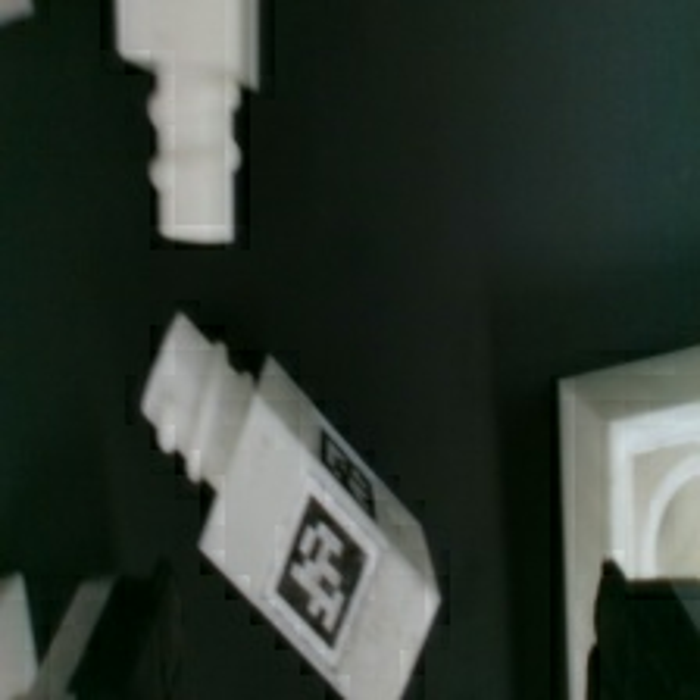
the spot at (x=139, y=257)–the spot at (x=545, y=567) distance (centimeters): 15
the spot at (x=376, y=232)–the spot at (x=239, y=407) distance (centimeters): 5
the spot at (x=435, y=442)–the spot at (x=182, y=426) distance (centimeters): 8
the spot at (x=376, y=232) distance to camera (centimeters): 16
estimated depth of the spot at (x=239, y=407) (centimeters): 15
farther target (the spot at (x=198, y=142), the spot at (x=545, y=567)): spot at (x=545, y=567)
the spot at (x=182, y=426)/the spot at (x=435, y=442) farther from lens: spot at (x=435, y=442)
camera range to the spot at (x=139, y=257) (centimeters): 16
